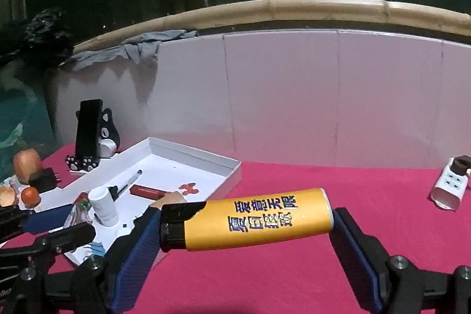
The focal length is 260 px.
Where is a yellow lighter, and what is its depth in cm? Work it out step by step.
Pixel: (231, 223)
Opposite edges: (243, 197), (248, 245)
Apparent size = sqrt((248 - 243)^2 + (245 - 197)^2) = 48 px
Physical size ≈ 2.1 cm
Distance from the camera = focal length * physical size / apparent size = 260 * 2.1 / 48 = 11.4 cm
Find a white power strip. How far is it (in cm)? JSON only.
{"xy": [448, 191], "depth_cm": 30.1}
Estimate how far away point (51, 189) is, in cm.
44.1
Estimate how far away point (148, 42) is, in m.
0.46
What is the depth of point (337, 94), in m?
0.41
